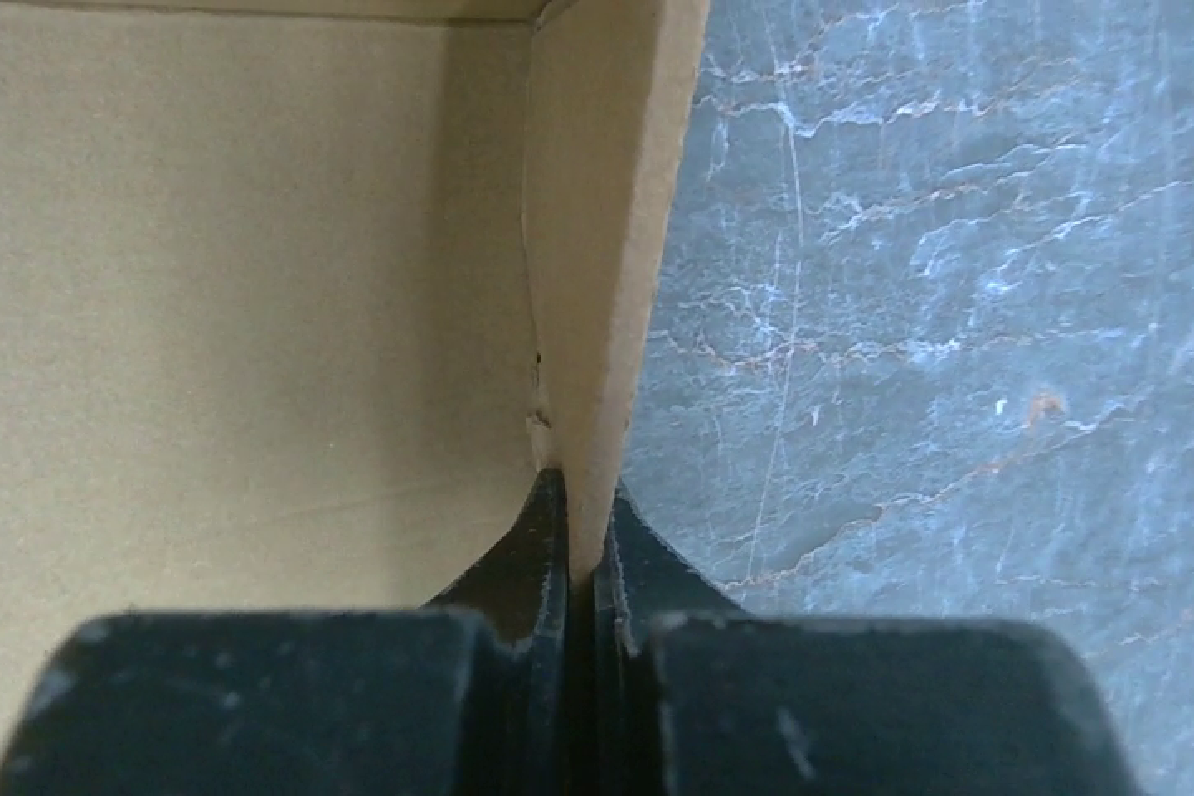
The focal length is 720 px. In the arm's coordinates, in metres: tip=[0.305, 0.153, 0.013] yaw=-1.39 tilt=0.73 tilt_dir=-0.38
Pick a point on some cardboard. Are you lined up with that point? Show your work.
Cardboard: pixel (256, 239)
Where the gripper would land, going straight down: (573, 472)
Offset right in the image ≈ -0.057 m
Offset up in the image ≈ 0.050 m
Image right, in the arm's axes = (cos(yaw), sin(yaw)) = (cos(-1.39), sin(-1.39)) = (0.180, -0.984)
Image up, in the arm's axes = (-sin(yaw), cos(yaw)) = (0.984, 0.180)
Move = offset right * image right + offset up * image up = -0.057 * (0.180, -0.984) + 0.050 * (0.984, 0.180) = (0.039, 0.065) m
New position = tip + move = (0.305, 0.153) + (0.039, 0.065) = (0.344, 0.218) m
Length of the move = sqrt(0.039^2 + 0.065^2) = 0.076 m
Lined up (within 0.02 m)? 0.076 >= 0.02, so no
